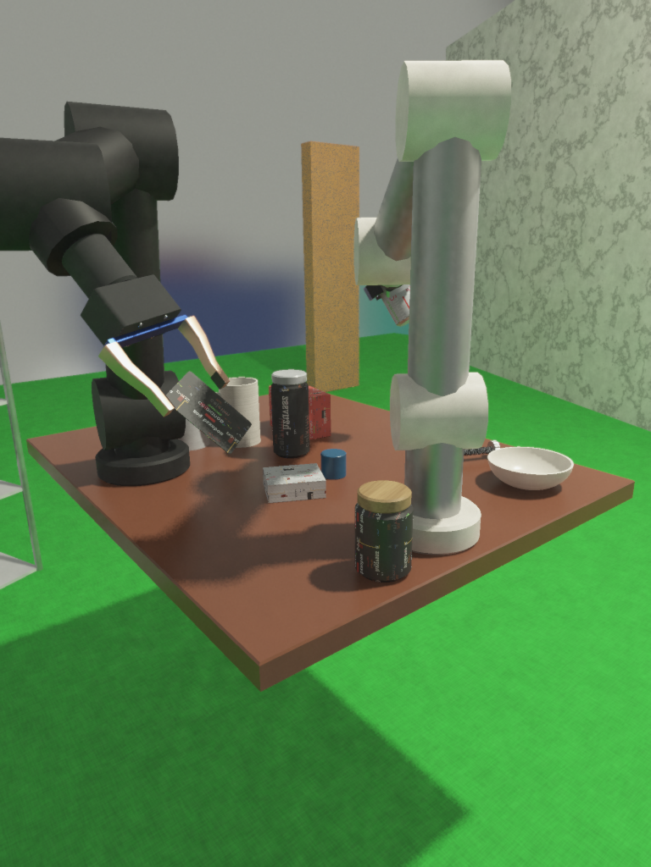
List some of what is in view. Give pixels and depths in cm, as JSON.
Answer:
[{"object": "bolt", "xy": [483, 450], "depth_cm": 97.2}, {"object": "card", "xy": [208, 411], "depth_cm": 61.5}]

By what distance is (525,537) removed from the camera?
0.729 metres

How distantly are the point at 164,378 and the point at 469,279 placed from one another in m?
0.488

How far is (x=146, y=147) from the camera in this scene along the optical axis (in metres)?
0.722

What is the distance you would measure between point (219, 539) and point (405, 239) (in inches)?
16.71

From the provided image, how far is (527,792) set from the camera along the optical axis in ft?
3.637

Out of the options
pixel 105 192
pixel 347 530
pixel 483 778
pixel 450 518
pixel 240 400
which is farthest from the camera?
pixel 483 778

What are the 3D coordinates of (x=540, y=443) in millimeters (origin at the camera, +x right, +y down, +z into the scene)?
(1084, 49, 3040)

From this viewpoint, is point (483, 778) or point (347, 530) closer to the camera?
point (347, 530)

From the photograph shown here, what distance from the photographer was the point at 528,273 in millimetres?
4115

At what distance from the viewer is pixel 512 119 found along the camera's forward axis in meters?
4.129

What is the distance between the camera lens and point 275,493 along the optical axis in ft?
2.690

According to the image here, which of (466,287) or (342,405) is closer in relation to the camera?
(466,287)

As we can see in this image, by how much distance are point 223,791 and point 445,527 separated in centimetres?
78.8

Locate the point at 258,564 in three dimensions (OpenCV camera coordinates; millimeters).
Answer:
(-74, 145, 666)

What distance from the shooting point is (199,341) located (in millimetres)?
649

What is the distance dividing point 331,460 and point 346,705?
0.706 metres

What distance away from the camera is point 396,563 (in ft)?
2.016
